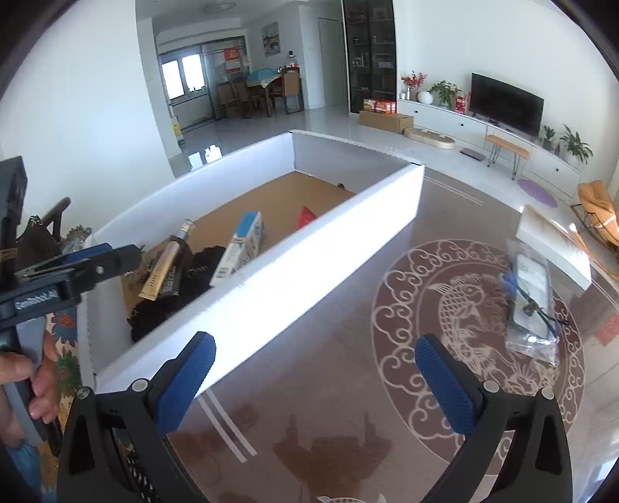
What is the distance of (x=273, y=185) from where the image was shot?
1.552ft

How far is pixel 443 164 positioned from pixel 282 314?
220.3 centimetres

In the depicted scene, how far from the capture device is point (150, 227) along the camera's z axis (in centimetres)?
35.0

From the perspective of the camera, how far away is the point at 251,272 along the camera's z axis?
6.72 inches

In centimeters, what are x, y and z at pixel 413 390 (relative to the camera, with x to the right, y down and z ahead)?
(9.5, 11.8, 18.8)

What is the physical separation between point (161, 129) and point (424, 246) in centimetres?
351.5

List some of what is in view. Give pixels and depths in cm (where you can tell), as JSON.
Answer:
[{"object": "brown koi-pattern table", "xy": [333, 348], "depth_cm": 22.9}, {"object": "clear plastic packet", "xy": [532, 306]}, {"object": "white book", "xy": [553, 240]}]

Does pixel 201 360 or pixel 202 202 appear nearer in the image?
pixel 201 360

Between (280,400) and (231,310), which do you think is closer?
(231,310)

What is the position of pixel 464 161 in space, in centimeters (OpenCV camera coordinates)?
(147.3, -101.2, 182.1)

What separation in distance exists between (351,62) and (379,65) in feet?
1.53

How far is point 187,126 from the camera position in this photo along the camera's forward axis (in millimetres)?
3868

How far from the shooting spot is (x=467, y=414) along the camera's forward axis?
5.5cm

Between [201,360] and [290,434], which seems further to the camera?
[290,434]

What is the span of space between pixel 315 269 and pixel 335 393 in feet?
0.39

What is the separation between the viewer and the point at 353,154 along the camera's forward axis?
38.3 cm

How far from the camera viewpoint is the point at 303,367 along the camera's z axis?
8.57 inches

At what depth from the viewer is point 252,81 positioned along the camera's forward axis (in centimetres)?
322.4
